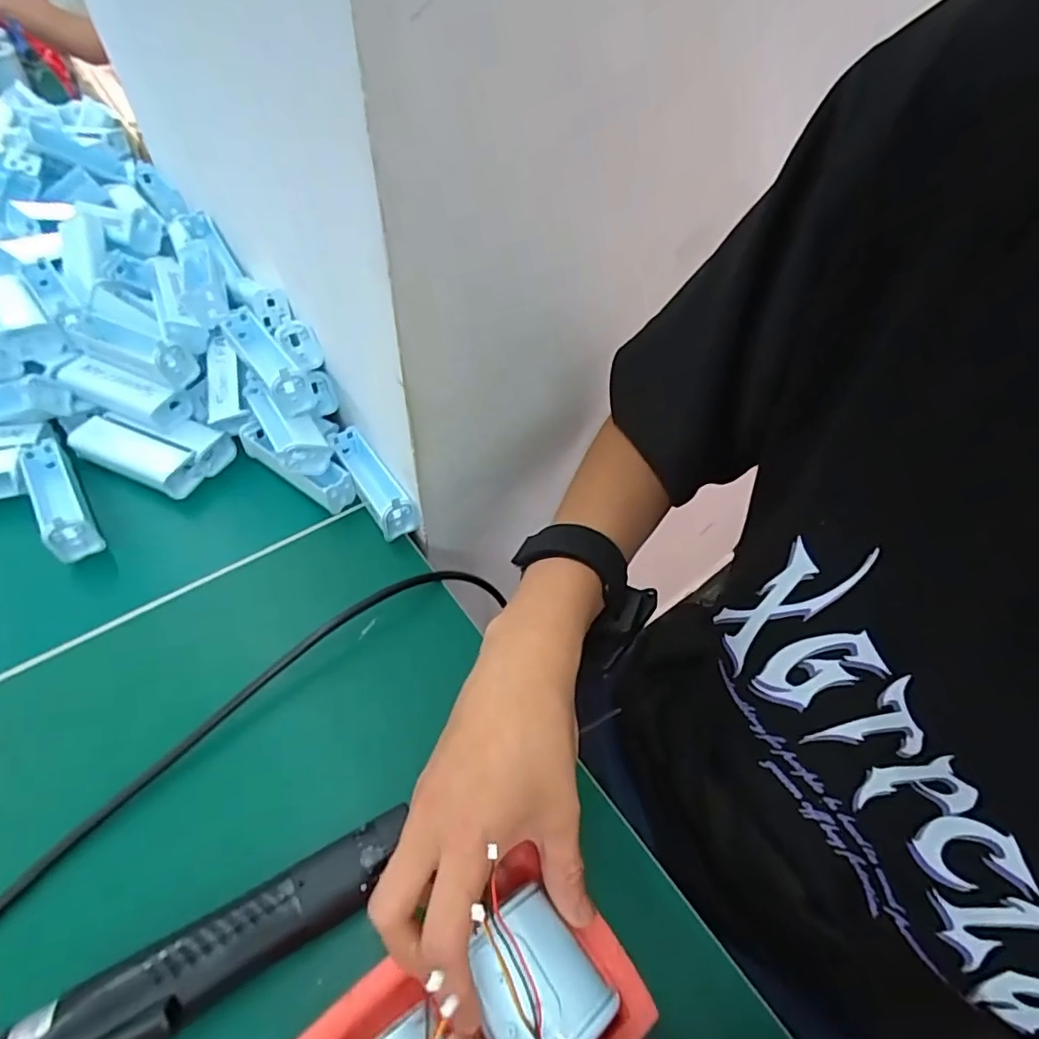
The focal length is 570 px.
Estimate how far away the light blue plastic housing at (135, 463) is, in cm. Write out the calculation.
Edges: (74, 428), (200, 483)
True span: about 11.0 cm
Apparent span = sqrt((200 - 74)^2 + (483 - 428)^2) = 137 px
Distance from the camera = focal length * true span / apparent span = 570 * 11.0 / 137 = 45.8 cm
